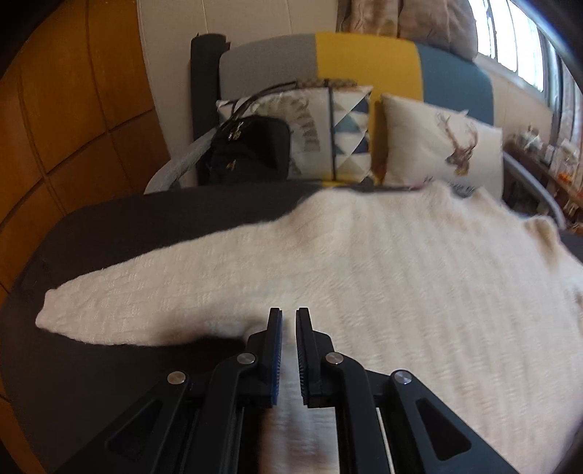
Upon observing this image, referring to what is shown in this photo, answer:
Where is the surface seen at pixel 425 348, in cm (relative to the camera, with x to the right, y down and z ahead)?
(10.0, 6.9, 13.0)

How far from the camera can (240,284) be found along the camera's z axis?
0.189m

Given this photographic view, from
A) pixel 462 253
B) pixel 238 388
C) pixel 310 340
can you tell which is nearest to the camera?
pixel 238 388

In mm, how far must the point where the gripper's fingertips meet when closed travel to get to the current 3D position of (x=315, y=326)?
36

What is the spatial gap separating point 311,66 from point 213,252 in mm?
754

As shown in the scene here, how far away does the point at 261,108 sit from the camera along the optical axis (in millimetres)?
600

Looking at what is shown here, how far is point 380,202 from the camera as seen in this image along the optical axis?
0.245m

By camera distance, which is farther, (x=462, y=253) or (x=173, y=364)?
(x=462, y=253)

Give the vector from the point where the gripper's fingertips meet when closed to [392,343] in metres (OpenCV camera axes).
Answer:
(0.076, 0.029, 0.007)

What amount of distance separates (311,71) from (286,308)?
0.792 meters

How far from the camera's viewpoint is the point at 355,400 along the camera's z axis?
0.056 meters

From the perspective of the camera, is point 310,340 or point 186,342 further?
point 186,342

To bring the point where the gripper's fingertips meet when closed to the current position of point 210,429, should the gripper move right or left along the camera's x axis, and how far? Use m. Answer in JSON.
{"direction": "left", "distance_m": 0.020}

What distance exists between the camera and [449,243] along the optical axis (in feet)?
0.640

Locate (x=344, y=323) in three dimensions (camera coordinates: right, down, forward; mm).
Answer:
(42, 51, 154)

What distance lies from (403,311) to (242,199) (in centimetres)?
25.4

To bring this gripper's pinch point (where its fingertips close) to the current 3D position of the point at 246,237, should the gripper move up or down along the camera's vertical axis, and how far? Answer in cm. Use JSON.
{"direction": "up", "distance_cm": 5.1}

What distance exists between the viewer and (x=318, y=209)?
215 millimetres

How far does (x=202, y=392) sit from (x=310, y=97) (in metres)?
0.720

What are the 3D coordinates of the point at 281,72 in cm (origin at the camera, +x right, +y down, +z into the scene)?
(-2.1, -64.3, 59.9)

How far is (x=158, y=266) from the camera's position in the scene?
218 millimetres

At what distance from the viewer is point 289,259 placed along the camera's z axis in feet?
0.659

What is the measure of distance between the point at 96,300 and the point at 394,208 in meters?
0.380

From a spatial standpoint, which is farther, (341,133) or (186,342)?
(341,133)

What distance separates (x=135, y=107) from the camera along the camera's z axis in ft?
2.558

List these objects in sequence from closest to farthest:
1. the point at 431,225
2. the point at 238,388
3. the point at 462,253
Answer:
1. the point at 238,388
2. the point at 462,253
3. the point at 431,225

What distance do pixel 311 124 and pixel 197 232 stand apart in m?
0.512
